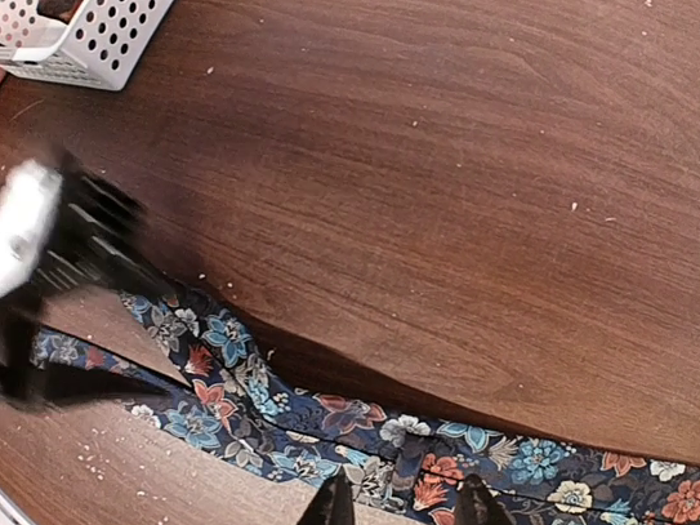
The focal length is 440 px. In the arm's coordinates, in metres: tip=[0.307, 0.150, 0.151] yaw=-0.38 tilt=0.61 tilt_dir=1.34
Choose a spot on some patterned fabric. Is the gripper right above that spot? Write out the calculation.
Patterned fabric: pixel (616, 511)
Spot straight below the gripper: (429, 409)
Gap right in the picture ~ 0.111 m
Gap up in the picture ~ -0.073 m
Picture right, in the arm's axes = (cos(yaw), sin(yaw)) = (cos(-0.38), sin(-0.38)) = (0.929, -0.371)
Picture up, in the arm's axes = (-sin(yaw), cos(yaw)) = (0.371, 0.929)
Move = gap right * picture right + gap up * picture up = 0.111 * (0.929, -0.371) + (-0.073) * (0.371, 0.929) = (0.076, -0.109) m
Target = tip + move = (0.307, 0.150) + (0.076, -0.109) = (0.383, 0.041) m
Distance to move = sqrt(0.076**2 + (-0.109)**2) = 0.133 m
Lined up (within 0.02 m)? 0.133 >= 0.02, so no
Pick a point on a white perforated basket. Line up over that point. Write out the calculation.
White perforated basket: pixel (96, 50)
Spot straight below the gripper: (429, 409)
Gap right in the picture ~ -0.227 m
Gap up in the picture ~ 0.236 m
Picture right, in the arm's axes = (cos(yaw), sin(yaw)) = (cos(-0.38), sin(-0.38)) = (0.929, -0.371)
Picture up, in the arm's axes = (-sin(yaw), cos(yaw)) = (0.371, 0.929)
Move = gap right * picture right + gap up * picture up = -0.227 * (0.929, -0.371) + 0.236 * (0.371, 0.929) = (-0.123, 0.303) m
Target = tip + move = (0.307, 0.150) + (-0.123, 0.303) = (0.184, 0.453) m
Distance to move = sqrt((-0.123)**2 + 0.303**2) = 0.327 m
Lined up to begin with (within 0.02 m)? 0.327 >= 0.02, so no
